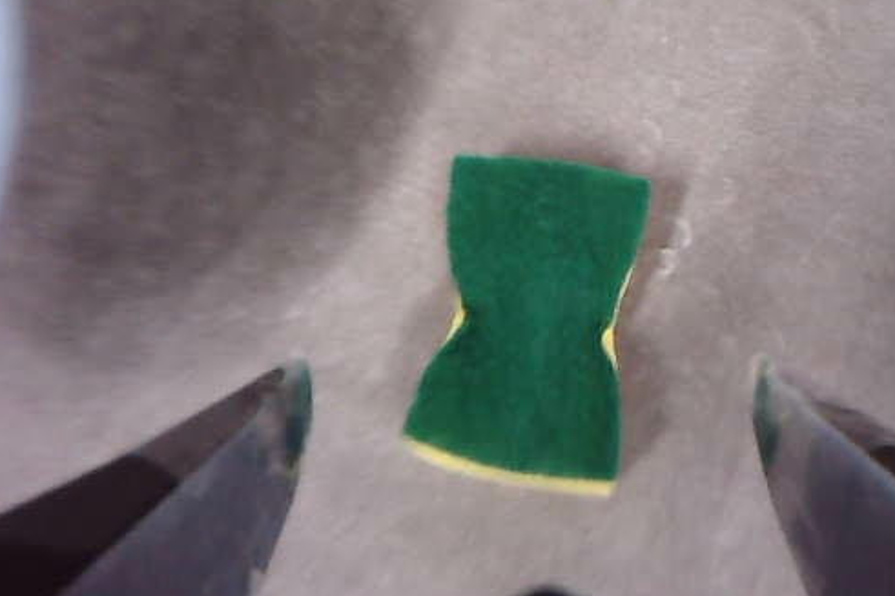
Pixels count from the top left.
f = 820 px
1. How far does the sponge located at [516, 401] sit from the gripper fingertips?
About 121 millimeters
